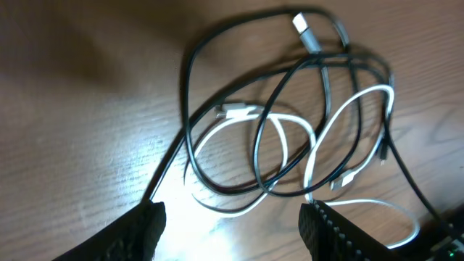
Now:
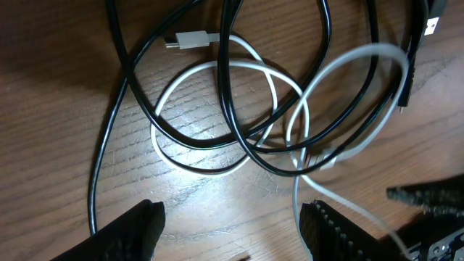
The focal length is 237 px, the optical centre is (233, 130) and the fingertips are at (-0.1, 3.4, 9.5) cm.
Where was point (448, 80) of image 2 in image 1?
[407, 143]
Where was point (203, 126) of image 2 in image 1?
[231, 175]
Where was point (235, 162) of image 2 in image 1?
[253, 201]
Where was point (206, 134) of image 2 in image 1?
[233, 181]
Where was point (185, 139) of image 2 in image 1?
[216, 186]
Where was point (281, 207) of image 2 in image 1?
[282, 244]
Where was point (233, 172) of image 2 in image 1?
[249, 210]
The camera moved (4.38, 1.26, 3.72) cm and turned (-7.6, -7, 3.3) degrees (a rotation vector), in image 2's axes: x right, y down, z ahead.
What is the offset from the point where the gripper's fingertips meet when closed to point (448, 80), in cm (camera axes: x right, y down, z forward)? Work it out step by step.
Match in image 1: (407, 143)
Lens distortion: small
Without the rotation = (407, 143) rotated by (7.6, 7, -3.3) degrees = (457, 99)
Parallax in y = 99 - 80 = 19 px
Pixels from centre = 99 - 130 = -31 px
Depth = (focal length * move down - pixels from centre * move ahead) / parallax = (237 * 1.26 - (-31) * 3.72) / 19 = (298.62 - (-115.32)) / 19 = 413.94 / 19 = 21.8 cm
Right of the camera ≈ 20.1 cm
Down from the camera ≈ -4.7 cm
From the fingertips = (right, down, depth) - fingertips = (20.1, -4.7, 21.8) - (-0.1, 3.4, 9.5) = (20.2, -8.1, 12.3) cm
Between the fingers? no
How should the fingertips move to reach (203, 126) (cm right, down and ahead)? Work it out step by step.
Match in image 1: (231, 175)
Lens distortion: small
Without the rotation = (231, 175) rotated by (7.6, 7, -3.3) degrees = (262, 142)
Parallax in x = 262 - 203 = 59 px
Pixels from centre = 262 - 233 = 29 px
Depth = (focal length * move right - pixels from centre * move ahead) / parallax = (237 * 4.38 - 29 * 3.72) / 59 = (1038.06 - 107.88) / 59 = 930.18 / 59 = 15.8 cm
Right of the camera = (x - centre x) * depth / focal length = (203 - 233) * 15.8 / 237 = -2.0 cm
Down from the camera = (y - centre y) * depth / focal length = (126 - 130) * 15.8 / 237 = -0.3 cm
From the fingertips = (right, down, depth) - fingertips = (-2.0, -0.3, 15.8) - (-0.1, 3.4, 9.5) = (-1.9, -3.7, 6.3) cm
Between the fingers? no
